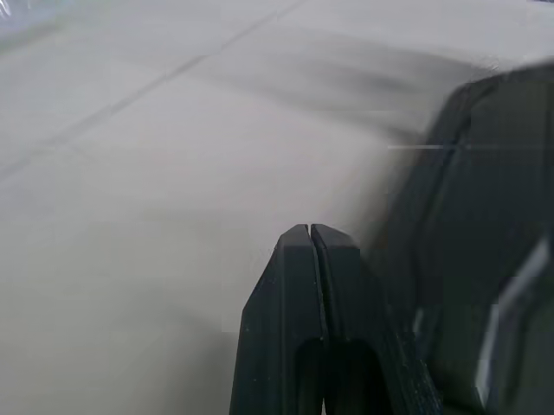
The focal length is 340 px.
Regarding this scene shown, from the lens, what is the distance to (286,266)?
0.229ft

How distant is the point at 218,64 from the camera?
11.01 inches

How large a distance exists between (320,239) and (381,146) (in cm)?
13.5

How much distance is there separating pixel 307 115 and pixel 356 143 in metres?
0.043

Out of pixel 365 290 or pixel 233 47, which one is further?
pixel 233 47

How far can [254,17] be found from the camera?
1.215ft

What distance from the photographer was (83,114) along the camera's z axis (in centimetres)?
22.1

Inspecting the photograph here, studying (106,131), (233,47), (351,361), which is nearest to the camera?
(351,361)

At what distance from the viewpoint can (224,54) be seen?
0.294 m

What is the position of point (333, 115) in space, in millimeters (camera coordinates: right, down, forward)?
(38, -62, 225)

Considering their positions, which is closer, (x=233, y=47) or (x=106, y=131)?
(x=106, y=131)

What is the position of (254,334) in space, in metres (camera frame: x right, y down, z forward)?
(-0.004, 0.023, 0.061)

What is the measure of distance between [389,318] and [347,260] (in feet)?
0.048

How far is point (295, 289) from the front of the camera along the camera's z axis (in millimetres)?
65

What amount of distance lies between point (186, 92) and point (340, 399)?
23.3 cm

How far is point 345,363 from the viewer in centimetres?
5.9

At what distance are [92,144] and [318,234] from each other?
172 mm

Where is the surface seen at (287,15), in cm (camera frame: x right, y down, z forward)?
(1.4, -22.0, 38.4)

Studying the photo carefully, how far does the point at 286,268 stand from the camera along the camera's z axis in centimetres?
6.9

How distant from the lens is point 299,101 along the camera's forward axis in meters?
0.238

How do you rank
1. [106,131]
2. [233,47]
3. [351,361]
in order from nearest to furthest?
[351,361], [106,131], [233,47]

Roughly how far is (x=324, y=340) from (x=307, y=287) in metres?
0.011
